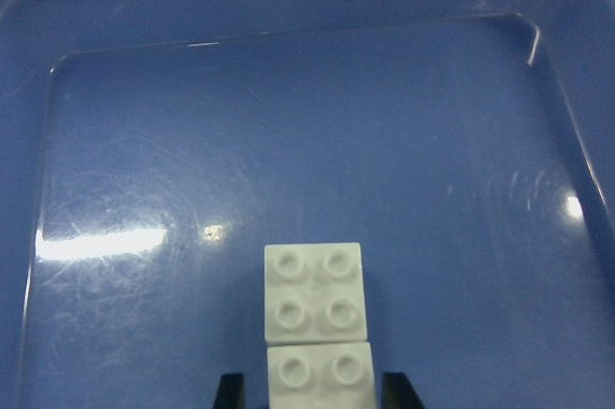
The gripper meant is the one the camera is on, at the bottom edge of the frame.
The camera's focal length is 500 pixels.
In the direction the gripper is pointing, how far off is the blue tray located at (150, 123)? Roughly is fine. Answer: 6cm
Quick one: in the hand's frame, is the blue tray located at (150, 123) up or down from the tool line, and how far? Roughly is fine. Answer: up: 9cm
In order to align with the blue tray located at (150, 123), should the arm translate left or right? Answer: left
